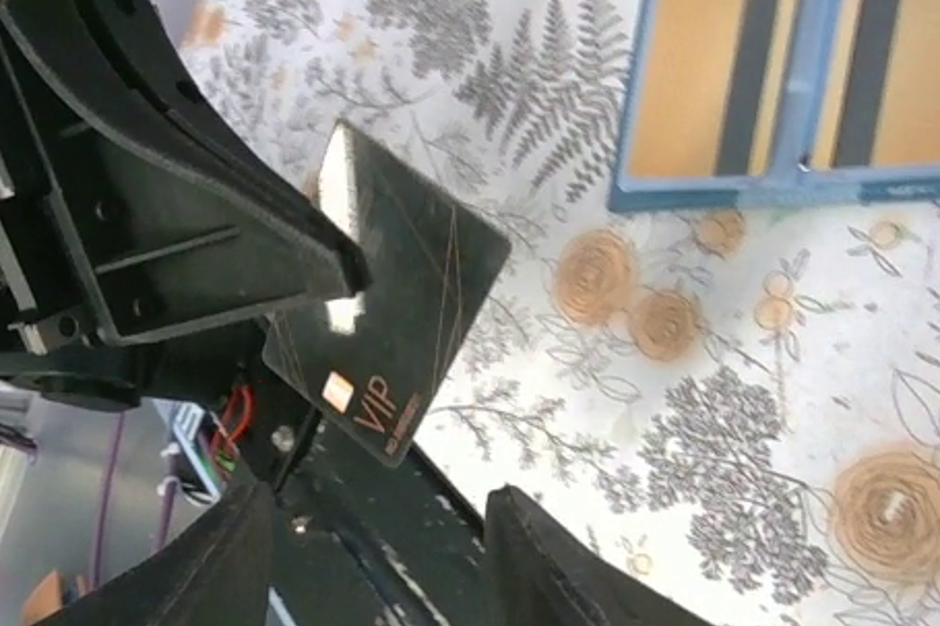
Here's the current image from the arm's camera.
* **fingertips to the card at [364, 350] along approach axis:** 80 millimeters
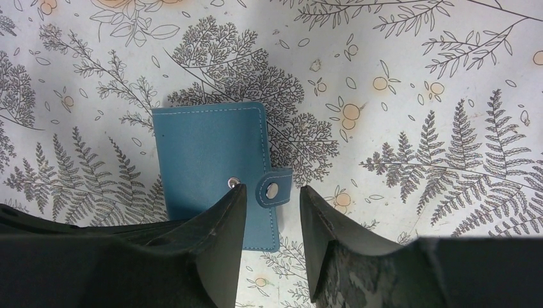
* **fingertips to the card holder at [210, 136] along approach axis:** 37 millimeters
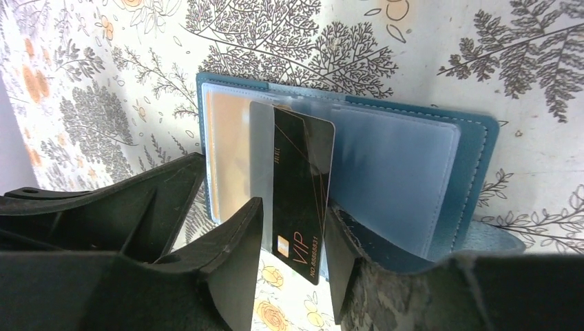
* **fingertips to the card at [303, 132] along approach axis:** 16 millimeters
